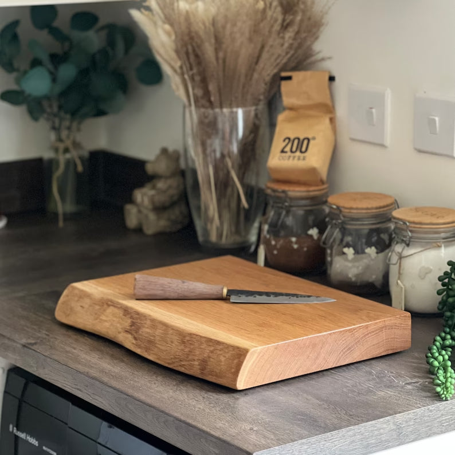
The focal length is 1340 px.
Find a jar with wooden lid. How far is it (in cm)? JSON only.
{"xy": [359, 241], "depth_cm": 196.0}
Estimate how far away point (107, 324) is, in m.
1.82
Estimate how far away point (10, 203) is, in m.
2.63
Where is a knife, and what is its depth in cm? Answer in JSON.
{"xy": [211, 292], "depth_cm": 183.3}
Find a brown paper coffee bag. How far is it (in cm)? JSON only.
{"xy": [304, 129], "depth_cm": 211.7}
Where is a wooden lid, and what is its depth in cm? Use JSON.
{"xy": [362, 202], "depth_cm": 195.7}
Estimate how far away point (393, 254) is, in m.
1.91
